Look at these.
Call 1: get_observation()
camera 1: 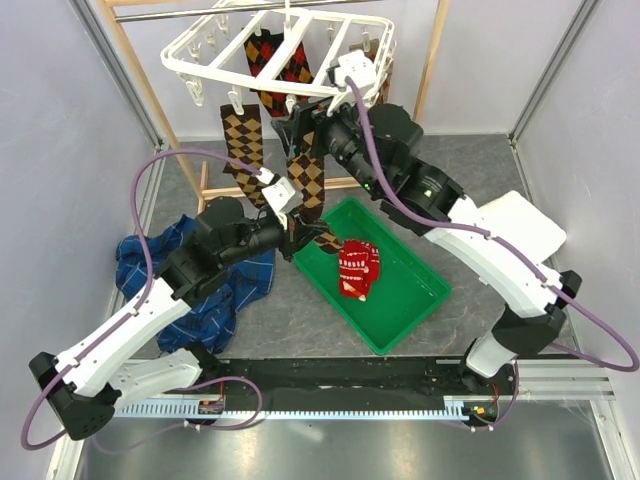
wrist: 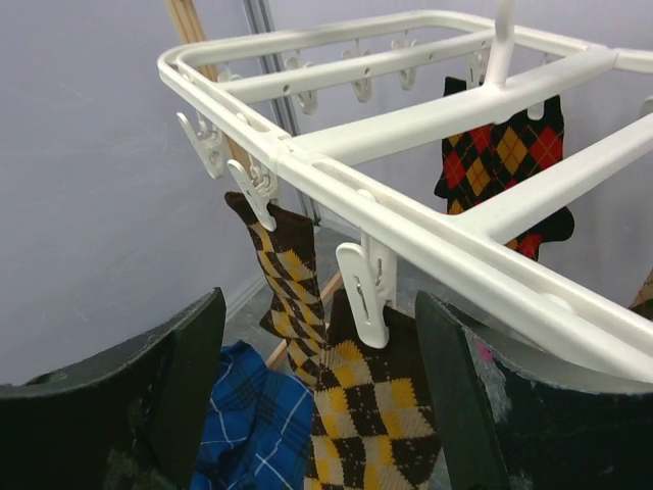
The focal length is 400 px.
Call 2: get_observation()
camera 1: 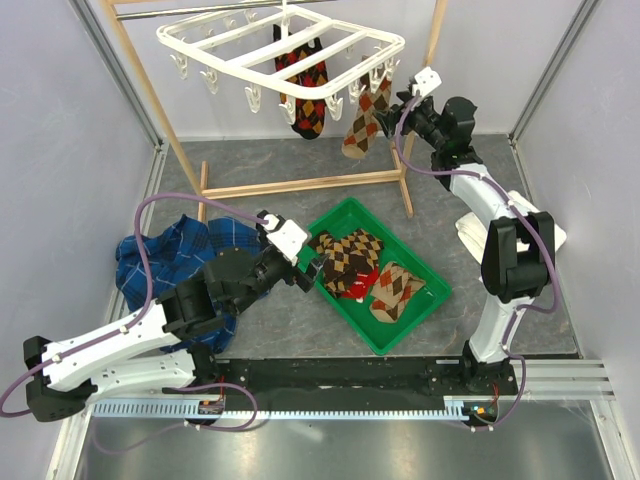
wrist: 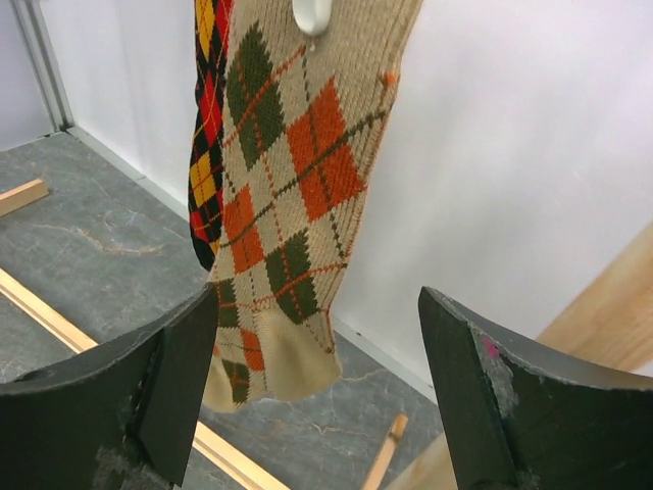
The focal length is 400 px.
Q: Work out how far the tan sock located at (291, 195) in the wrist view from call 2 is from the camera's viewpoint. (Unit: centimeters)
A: I'd estimate 14.6 centimeters.
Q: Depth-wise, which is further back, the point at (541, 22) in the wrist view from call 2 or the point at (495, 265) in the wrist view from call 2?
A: Looks like the point at (495, 265) in the wrist view from call 2.
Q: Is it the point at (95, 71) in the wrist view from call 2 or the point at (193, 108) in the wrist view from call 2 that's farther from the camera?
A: The point at (95, 71) in the wrist view from call 2 is deeper.
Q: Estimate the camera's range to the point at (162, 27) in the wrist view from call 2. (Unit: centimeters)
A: I'd say 47.8 centimeters.
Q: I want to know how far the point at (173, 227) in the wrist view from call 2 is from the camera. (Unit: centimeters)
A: Its depth is about 58.8 centimeters.
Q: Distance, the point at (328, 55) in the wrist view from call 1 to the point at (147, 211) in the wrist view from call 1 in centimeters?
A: I get 40.6 centimeters.
